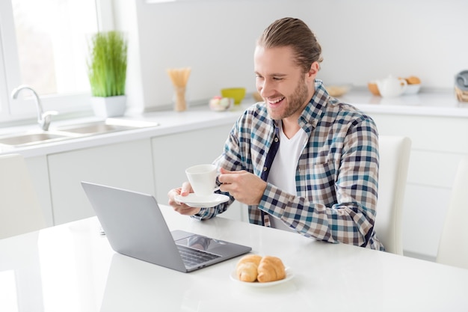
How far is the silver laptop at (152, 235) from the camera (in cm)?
157.5
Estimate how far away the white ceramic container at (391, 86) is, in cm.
376.0
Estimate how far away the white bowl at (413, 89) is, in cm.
383.0
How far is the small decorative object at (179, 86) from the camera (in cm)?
363.3
